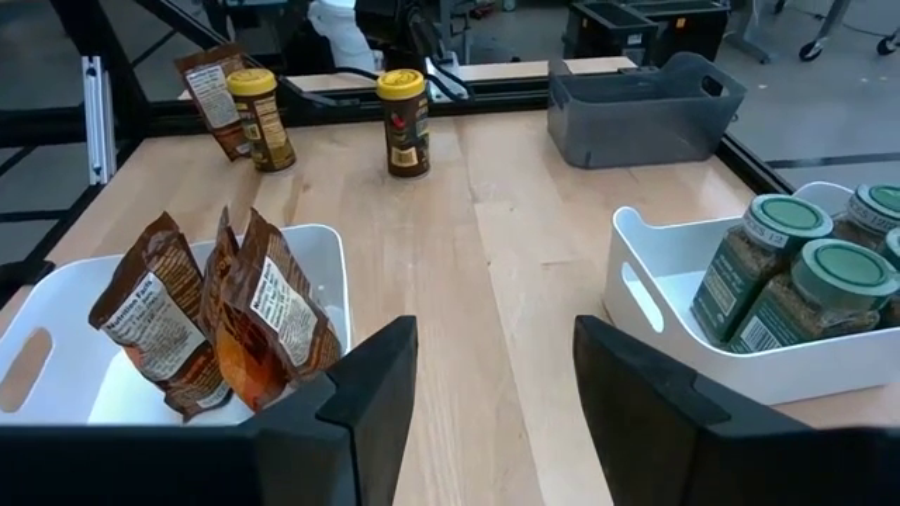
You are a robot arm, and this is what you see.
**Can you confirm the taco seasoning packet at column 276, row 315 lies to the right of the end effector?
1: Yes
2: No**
2

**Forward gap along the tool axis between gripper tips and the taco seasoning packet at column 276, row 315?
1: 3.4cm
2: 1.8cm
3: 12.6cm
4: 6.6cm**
3

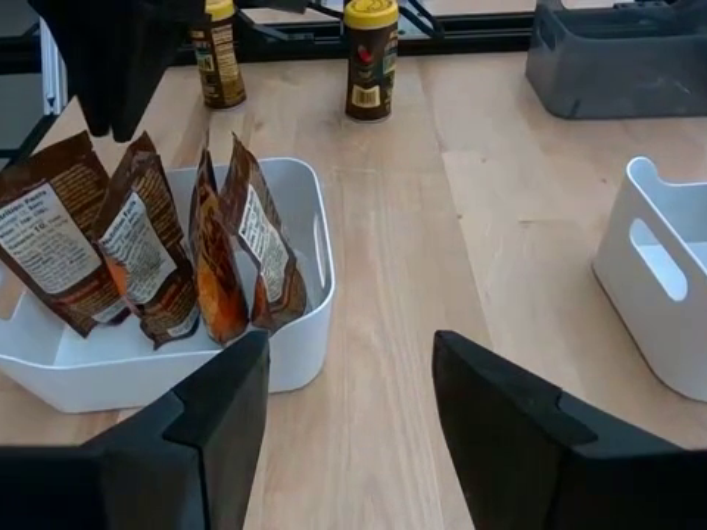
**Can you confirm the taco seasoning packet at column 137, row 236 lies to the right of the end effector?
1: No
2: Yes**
1

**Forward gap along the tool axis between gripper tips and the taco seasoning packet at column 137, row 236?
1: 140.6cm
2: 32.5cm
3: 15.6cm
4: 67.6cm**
3

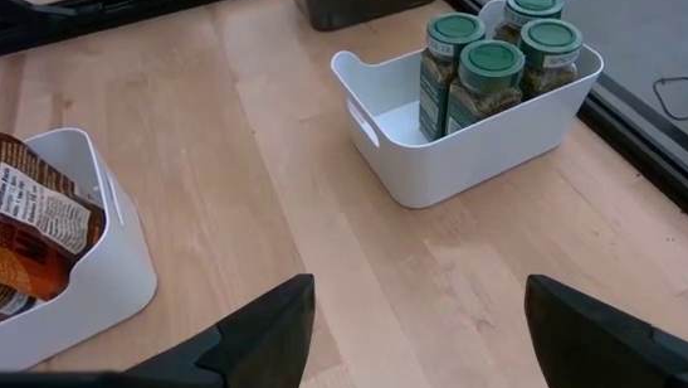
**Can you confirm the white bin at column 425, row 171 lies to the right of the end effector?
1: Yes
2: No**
1

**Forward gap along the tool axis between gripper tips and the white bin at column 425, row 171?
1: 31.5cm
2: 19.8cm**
2

